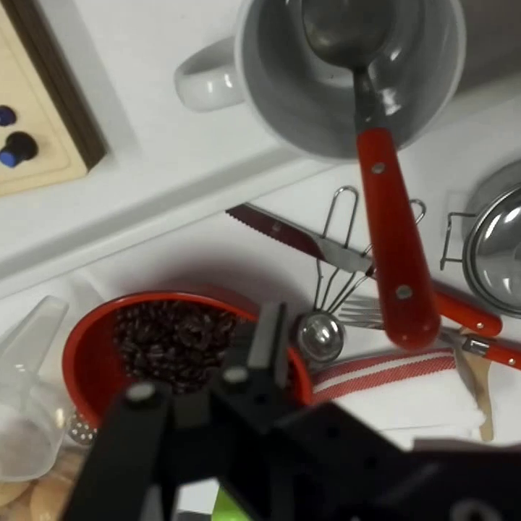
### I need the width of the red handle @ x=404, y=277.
Around 0.015 meters

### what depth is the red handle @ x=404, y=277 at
Around 0.161 meters

